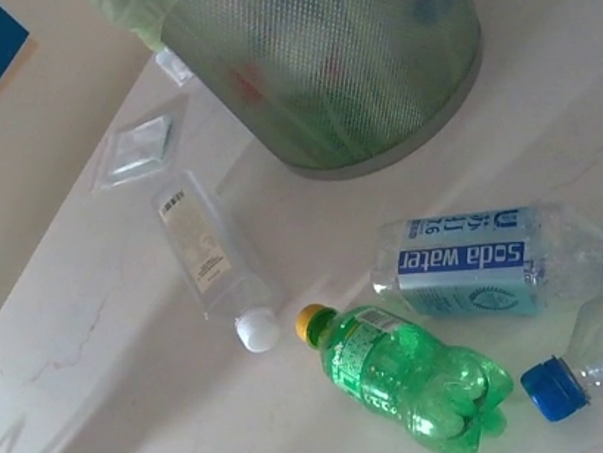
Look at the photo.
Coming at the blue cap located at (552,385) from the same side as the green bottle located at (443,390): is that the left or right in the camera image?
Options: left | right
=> left
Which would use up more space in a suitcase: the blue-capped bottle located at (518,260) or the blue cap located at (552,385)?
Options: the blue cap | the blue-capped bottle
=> the blue-capped bottle
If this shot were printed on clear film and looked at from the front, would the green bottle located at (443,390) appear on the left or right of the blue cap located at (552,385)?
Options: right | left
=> left
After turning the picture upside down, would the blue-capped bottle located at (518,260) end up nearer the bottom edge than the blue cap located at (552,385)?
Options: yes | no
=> yes
